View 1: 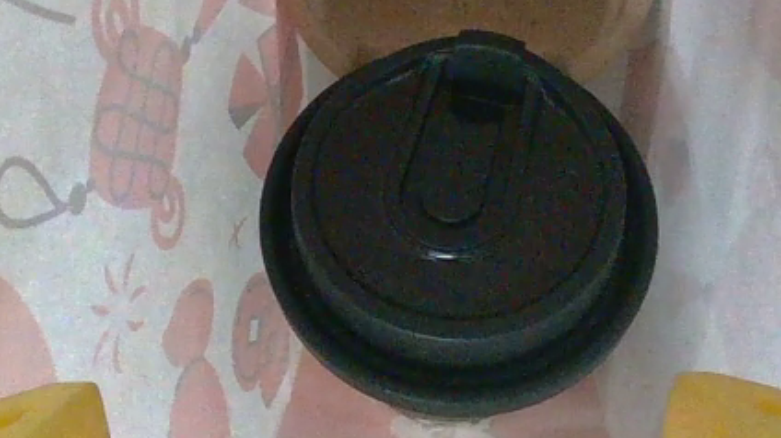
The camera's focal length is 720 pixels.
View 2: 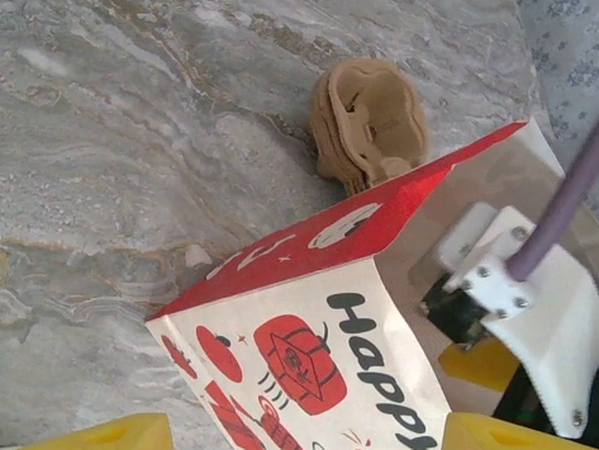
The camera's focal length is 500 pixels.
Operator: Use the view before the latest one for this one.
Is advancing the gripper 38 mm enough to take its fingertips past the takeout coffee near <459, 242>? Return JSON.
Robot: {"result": false}
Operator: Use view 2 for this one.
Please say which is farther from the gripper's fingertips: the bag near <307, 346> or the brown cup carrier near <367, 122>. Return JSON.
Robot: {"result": "brown cup carrier"}
